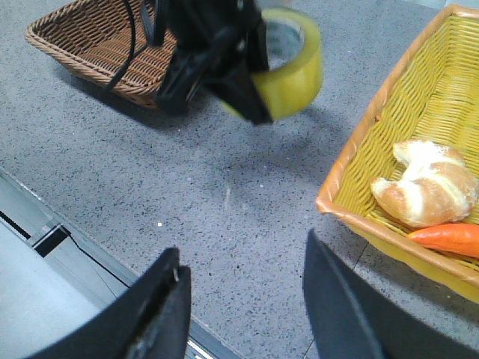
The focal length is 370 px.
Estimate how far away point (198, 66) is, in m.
0.27
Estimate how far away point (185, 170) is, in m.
0.41
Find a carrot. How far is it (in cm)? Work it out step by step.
Pixel: (449, 239)
Endpoints: (442, 250), (448, 222)
Size in the image = √((448 - 442)² + (250 - 222)²) = 29 px
Real size ≈ 2.4 cm
Distance = focal length × real size / size in the image = 370 × 2.4 / 29 = 30.6 cm
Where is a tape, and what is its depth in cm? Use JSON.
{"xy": [296, 63], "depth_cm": 31.9}
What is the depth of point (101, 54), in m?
0.55
